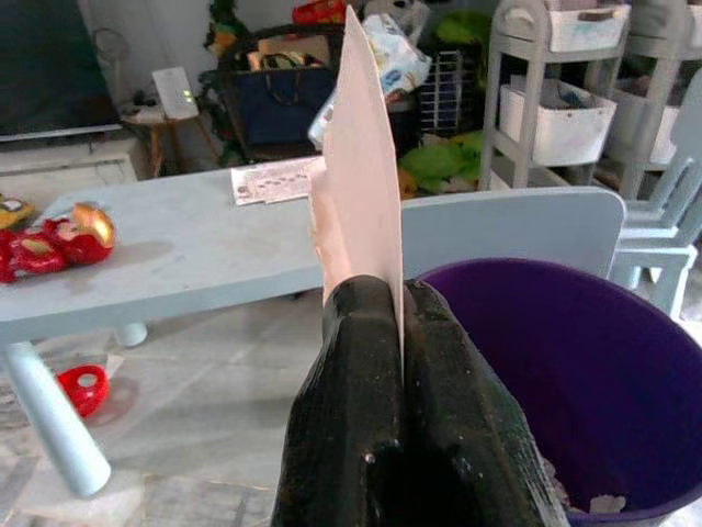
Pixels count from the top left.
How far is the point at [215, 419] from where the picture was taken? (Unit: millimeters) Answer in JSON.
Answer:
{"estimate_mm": 1039}
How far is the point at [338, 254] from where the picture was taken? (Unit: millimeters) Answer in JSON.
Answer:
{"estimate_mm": 140}
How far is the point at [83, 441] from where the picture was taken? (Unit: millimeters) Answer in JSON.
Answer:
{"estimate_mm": 862}
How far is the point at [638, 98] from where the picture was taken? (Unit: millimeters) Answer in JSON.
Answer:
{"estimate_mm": 1267}
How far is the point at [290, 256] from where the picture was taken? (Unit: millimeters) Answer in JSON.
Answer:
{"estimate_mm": 763}
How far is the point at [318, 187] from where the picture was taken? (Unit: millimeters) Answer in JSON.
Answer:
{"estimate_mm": 148}
